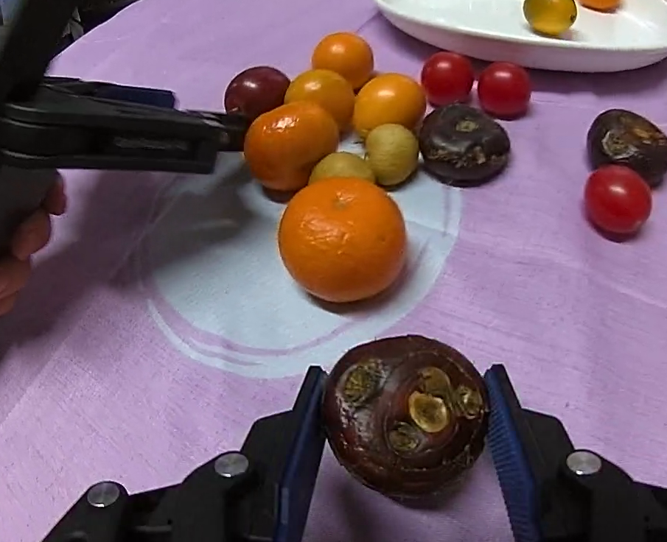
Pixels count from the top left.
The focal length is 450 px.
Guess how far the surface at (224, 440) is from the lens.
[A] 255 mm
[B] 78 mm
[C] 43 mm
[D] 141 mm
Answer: [D]
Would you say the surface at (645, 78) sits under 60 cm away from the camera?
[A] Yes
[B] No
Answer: [A]
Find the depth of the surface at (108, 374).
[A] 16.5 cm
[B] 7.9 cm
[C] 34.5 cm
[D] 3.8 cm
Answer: [A]
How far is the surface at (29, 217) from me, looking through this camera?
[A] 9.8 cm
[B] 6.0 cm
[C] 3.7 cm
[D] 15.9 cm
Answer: [D]
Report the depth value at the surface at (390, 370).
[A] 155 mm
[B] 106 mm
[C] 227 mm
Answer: [B]
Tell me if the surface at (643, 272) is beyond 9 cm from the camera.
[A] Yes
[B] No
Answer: [A]
